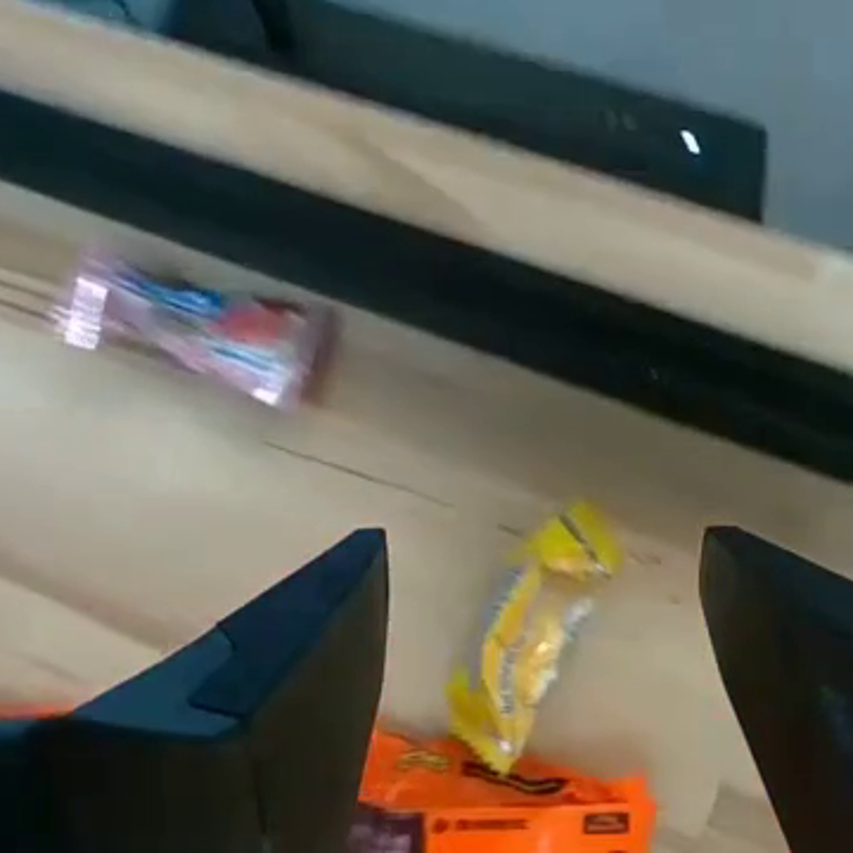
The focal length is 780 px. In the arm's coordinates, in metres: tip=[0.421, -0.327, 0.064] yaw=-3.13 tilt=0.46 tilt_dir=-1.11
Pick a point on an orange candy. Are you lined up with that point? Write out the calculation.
Orange candy: pixel (496, 804)
Spot straight below the gripper: (593, 532)
Gap right in the picture ≈ -0.019 m
Gap up in the picture ≈ -0.053 m
Picture right, in the arm's axes = (cos(yaw), sin(yaw)) = (cos(-3.13), sin(-3.13)) = (-1.000, -0.012)
Picture up, in the arm's axes = (-sin(yaw), cos(yaw)) = (0.012, -1.000)
Move = gap right × picture right + gap up × picture up = -0.019 × (-1.000, -0.012) + (-0.053) × (0.012, -1.000) = (0.018, 0.053) m
New position = tip + move = (0.421, -0.327) + (0.018, 0.053) = (0.439, -0.274) m
Length of the move = √(0.018² + 0.053²) = 0.056 m
Lined up (within 0.02 m)? 0.056 ≥ 0.02, so no
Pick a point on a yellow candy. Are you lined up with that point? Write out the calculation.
Yellow candy: pixel (529, 629)
Spot straight below the gripper: (593, 532)
Gap right in the picture ≈ -0.013 m
Gap up in the picture ≈ -0.020 m
Picture right, in the arm's axes = (cos(yaw), sin(yaw)) = (cos(-3.13), sin(-3.13)) = (-1.000, -0.012)
Picture up, in the arm's axes = (-sin(yaw), cos(yaw)) = (0.012, -1.000)
Move = gap right × picture right + gap up × picture up = -0.013 × (-1.000, -0.012) + (-0.020) × (0.012, -1.000) = (0.013, 0.020) m
New position = tip + move = (0.421, -0.327) + (0.013, 0.020) = (0.434, -0.307) m
Length of the move = √(0.013² + 0.020²) = 0.024 m
Lined up (within 0.02 m)? 0.024 ≥ 0.02, so no
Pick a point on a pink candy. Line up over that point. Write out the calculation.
Pink candy: pixel (197, 332)
Spot straight below the gripper: (593, 532)
Gap right in the picture ≈ -0.090 m
Gap up in the picture ≈ 0.045 m
Picture right, in the arm's axes = (cos(yaw), sin(yaw)) = (cos(-3.13), sin(-3.13)) = (-1.000, -0.012)
Picture up, in the arm's axes = (-sin(yaw), cos(yaw)) = (0.012, -1.000)
Move = gap right × picture right + gap up × picture up = -0.090 × (-1.000, -0.012) + 0.045 × (0.012, -1.000) = (0.091, -0.044) m
New position = tip + move = (0.421, -0.327) + (0.091, -0.044) = (0.512, -0.371) m
Length of the move = √(0.091² + (-0.044)²) = 0.101 m
Lined up before moving (within 0.02 m)? 0.101 ≥ 0.02, so no
